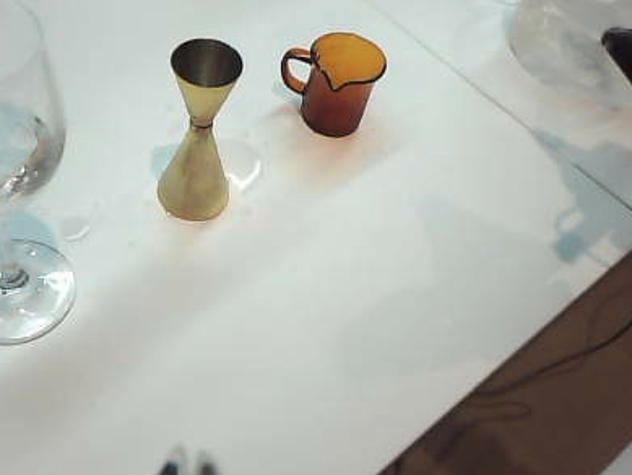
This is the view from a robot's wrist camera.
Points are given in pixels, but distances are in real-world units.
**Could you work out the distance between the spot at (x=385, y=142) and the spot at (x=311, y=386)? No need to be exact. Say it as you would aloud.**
twenty-two centimetres

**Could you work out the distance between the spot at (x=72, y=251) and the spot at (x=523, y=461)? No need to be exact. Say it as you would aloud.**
ninety-one centimetres

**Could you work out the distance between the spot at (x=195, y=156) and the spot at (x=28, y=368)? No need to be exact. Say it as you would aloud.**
seventeen centimetres

